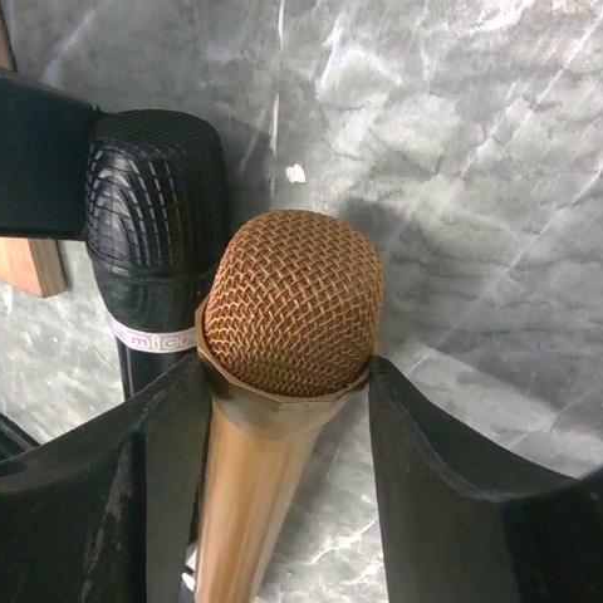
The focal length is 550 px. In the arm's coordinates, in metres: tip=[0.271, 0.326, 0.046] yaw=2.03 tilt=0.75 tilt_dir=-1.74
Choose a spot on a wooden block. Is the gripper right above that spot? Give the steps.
Wooden block: at (38, 273)
Spot straight below the gripper: (287, 367)
Gap right in the image: about -0.165 m
Gap up in the image: about -0.020 m (measured in the arm's xy plane; from this camera angle, the point appears above the landing spot)
Image right, in the arm's axes = (cos(yaw), sin(yaw)) = (cos(2.03), sin(2.03)) = (-0.443, 0.896)
Image up, in the arm's axes = (-sin(yaw), cos(yaw)) = (-0.896, -0.443)
Move = gap right * image right + gap up * image up = -0.165 * (-0.443, 0.896) + (-0.020) * (-0.896, -0.443) = (0.091, -0.139) m
Target = tip + move = (0.271, 0.326) + (0.091, -0.139) = (0.362, 0.187) m
Length of the move = sqrt(0.091^2 + (-0.139)^2) = 0.166 m
Lined up (within 0.02 m)? 0.166 >= 0.02, so no
